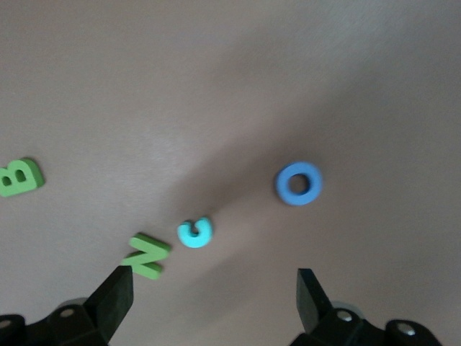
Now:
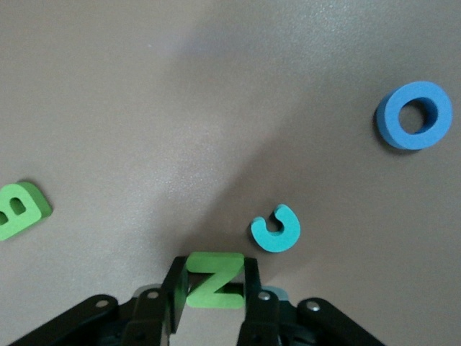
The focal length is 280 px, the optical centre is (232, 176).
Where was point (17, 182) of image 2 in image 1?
[22, 158]
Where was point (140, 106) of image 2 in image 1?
[122, 129]
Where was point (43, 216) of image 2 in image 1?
[37, 186]
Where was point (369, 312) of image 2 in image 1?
[245, 299]
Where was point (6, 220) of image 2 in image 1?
[10, 183]
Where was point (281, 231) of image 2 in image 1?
[197, 234]
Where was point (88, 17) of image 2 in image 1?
[99, 60]
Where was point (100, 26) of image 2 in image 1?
[106, 68]
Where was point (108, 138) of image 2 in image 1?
[95, 144]
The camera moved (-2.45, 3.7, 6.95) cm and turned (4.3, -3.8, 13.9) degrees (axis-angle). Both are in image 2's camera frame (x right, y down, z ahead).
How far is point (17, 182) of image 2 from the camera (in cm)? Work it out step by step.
Match in image 1: (22, 158)
Lens distortion: small
Corrected for the turn = (22, 158) rotated by (-4.3, 3.8, -13.9) degrees = (53, 226)
Shift in y = 226 - 182 = 44 px
Pixels from centre = 226 - 176 = 50 px
Depth = (focal length × move down - pixels from centre × move ahead) / shift = (280 × 3.7 - 50 × 6.95) / 44 = (1036 - 347.5) / 44 = 688.5 / 44 = 15.6 cm
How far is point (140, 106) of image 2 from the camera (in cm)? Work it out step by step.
Match in image 1: (122, 129)
Lens distortion: small
Corrected for the turn = (122, 129) rotated by (-4.3, 3.8, -13.9) degrees = (138, 176)
Shift in y = 176 - 106 = 70 px
Pixels from centre = 176 - 176 = 0 px
Depth = (focal length × move down - pixels from centre × move ahead) / shift = (280 × 3.7 - 0 × 6.95) / 70 = (1036 - 0) / 70 = 1036 / 70 = 14.8 cm
